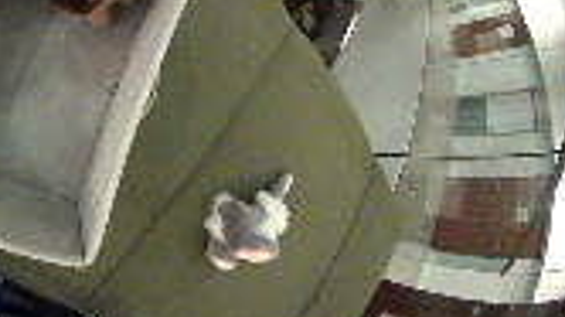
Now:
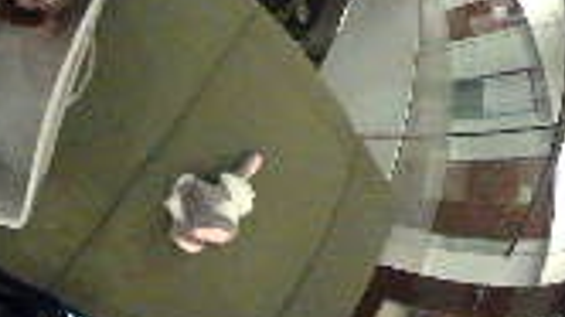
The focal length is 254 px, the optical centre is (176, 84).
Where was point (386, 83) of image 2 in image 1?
[391, 98]
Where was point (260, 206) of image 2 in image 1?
[292, 225]
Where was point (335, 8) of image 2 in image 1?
[341, 19]
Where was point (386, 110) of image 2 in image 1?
[390, 125]
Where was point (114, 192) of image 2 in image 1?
[152, 211]
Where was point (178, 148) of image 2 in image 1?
[214, 167]
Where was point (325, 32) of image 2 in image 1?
[331, 43]
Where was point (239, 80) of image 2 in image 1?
[275, 98]
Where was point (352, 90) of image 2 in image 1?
[359, 104]
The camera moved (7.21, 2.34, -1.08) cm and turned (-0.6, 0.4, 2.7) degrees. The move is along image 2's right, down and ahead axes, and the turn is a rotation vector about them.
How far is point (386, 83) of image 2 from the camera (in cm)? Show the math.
Same point in image 1: (391, 98)
Lens distortion: too large to triangulate
Depth by eye ~ 259.5 cm
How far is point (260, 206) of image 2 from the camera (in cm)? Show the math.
Same point in image 1: (292, 225)
Lens distortion: too large to triangulate
Depth by eye ~ 50.6 cm
